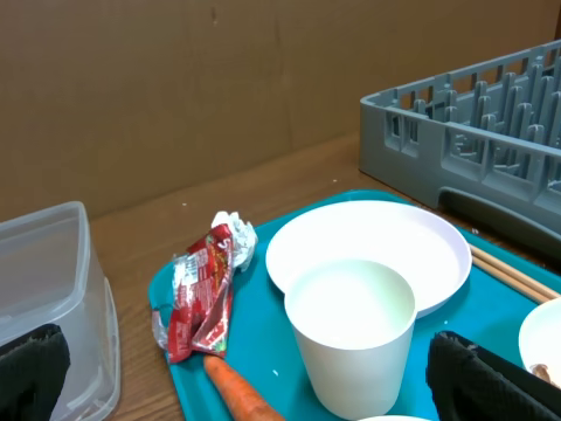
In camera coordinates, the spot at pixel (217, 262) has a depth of 369 millimeters.
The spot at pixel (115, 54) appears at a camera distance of 516 millimeters.
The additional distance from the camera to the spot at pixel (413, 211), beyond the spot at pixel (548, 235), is 80 millimeters.
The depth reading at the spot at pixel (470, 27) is 773 millimeters.
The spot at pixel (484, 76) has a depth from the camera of 625 millimeters.
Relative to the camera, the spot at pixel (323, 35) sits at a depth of 643 millimeters.
